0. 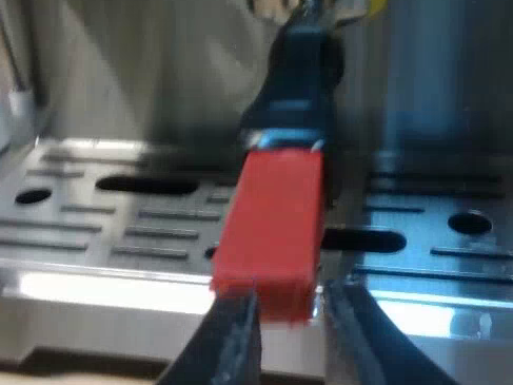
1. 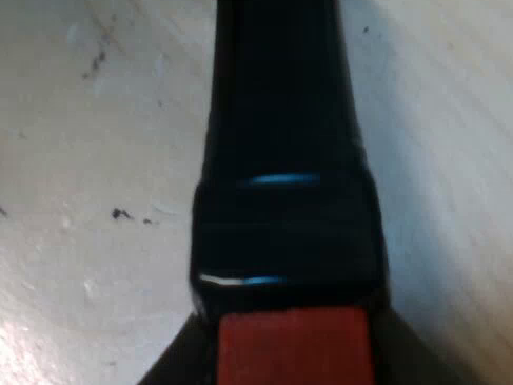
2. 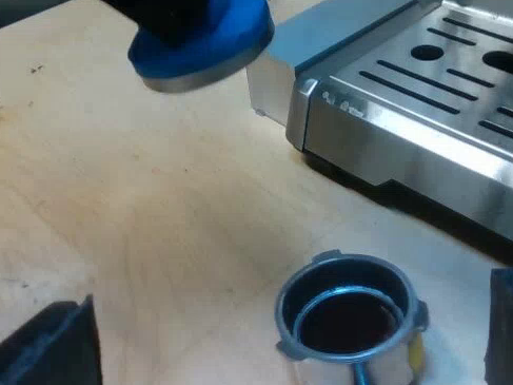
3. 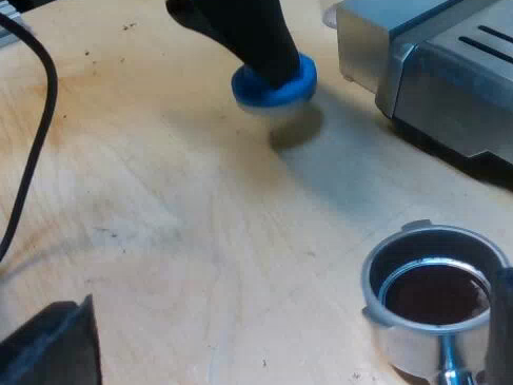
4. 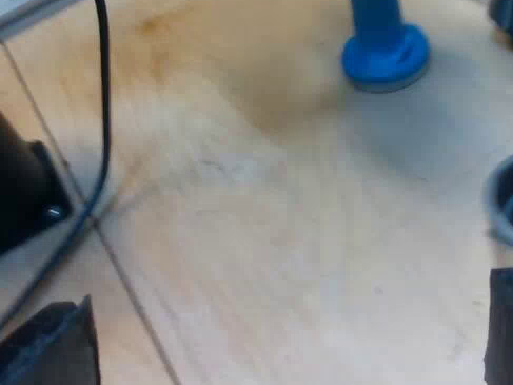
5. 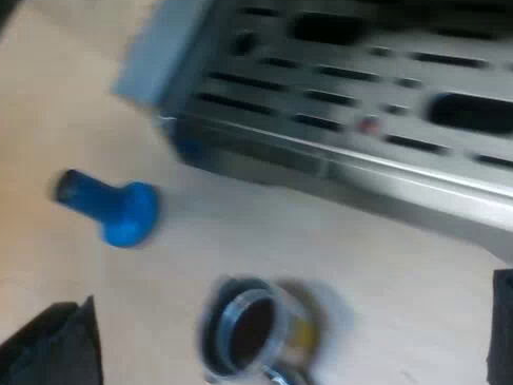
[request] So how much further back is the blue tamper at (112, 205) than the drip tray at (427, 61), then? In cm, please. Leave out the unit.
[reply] 12.5
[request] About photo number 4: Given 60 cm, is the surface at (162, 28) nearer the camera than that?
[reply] yes
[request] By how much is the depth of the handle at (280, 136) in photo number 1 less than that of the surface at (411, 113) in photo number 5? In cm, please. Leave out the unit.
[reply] 23.3
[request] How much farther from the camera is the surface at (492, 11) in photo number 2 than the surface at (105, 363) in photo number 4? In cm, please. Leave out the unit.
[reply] 10.2
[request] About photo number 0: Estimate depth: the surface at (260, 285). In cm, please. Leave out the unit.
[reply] 12.4
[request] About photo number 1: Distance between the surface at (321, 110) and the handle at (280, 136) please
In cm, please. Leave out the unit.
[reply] 0.8
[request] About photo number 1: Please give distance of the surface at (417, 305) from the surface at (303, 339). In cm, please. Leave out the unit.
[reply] 6.3
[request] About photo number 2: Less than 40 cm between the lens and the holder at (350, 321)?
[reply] yes
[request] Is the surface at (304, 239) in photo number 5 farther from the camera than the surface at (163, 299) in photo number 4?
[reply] yes
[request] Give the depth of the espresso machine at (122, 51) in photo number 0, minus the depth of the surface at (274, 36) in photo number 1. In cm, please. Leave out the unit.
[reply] 25.3
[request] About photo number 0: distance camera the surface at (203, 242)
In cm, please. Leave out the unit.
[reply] 29.8
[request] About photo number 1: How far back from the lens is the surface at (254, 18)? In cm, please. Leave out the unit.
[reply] 10.6
